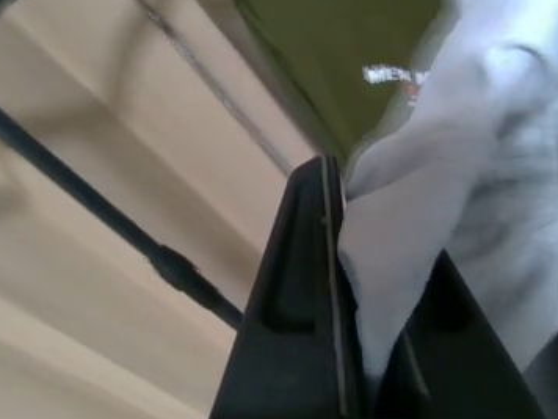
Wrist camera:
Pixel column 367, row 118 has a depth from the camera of 76.3cm.
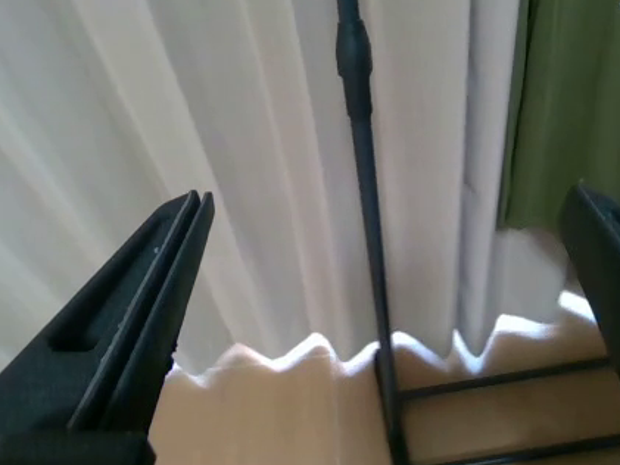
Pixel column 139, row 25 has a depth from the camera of 64.1cm.
